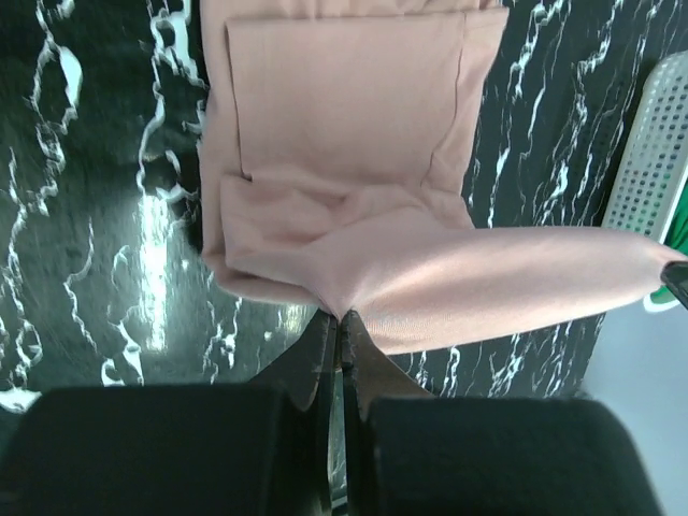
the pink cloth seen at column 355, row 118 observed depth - 12.4 inches.
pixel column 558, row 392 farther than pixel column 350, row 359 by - 23.8 inches.
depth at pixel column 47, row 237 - 9.0 inches.
